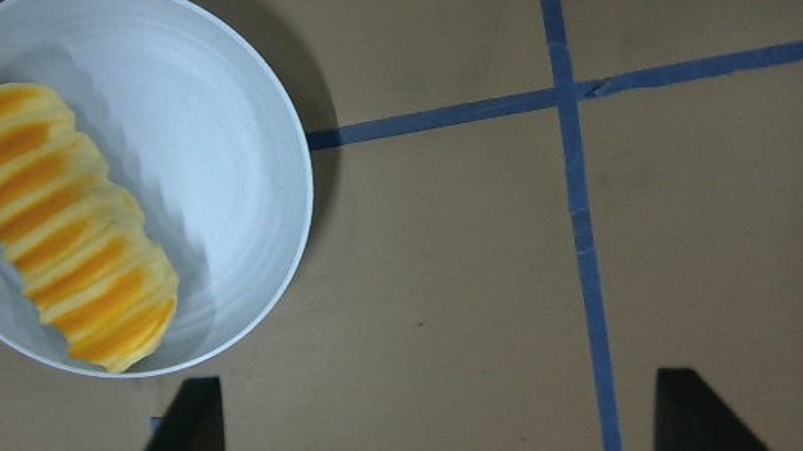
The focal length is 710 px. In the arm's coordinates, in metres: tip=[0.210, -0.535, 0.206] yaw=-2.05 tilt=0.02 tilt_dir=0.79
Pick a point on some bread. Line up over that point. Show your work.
Bread: pixel (55, 223)
Where the gripper would land: (414, 198)
Error right in the picture ~ -0.170 m
Error up in the picture ~ 0.001 m
Picture right, in the arm's axes = (cos(yaw), sin(yaw)) = (cos(-2.05), sin(-2.05)) = (-0.461, -0.887)
Picture up, in the arm's axes = (-sin(yaw), cos(yaw)) = (0.887, -0.461)
Move = error right * picture right + error up * picture up = -0.170 * (-0.461, -0.887) + 0.001 * (0.887, -0.461) = (0.079, 0.150) m
Goal = tip + move = (0.210, -0.535) + (0.079, 0.150) = (0.289, -0.385) m
Length of the move = sqrt(0.079**2 + 0.150**2) = 0.170 m
Already lined up (within 0.02 m)? 0.170 >= 0.02, so no
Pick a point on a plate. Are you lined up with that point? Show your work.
Plate: pixel (227, 148)
Where the gripper would land: (414, 198)
Error right in the picture ~ -0.097 m
Error up in the picture ~ 0.030 m
Picture right, in the arm's axes = (cos(yaw), sin(yaw)) = (cos(-2.05), sin(-2.05)) = (-0.461, -0.887)
Picture up, in the arm's axes = (-sin(yaw), cos(yaw)) = (0.887, -0.461)
Move = error right * picture right + error up * picture up = -0.097 * (-0.461, -0.887) + 0.030 * (0.887, -0.461) = (0.071, 0.072) m
Goal = tip + move = (0.210, -0.535) + (0.071, 0.072) = (0.281, -0.463) m
Length of the move = sqrt(0.071**2 + 0.072**2) = 0.101 m
Lined up (within 0.02 m)? 0.101 >= 0.02, so no
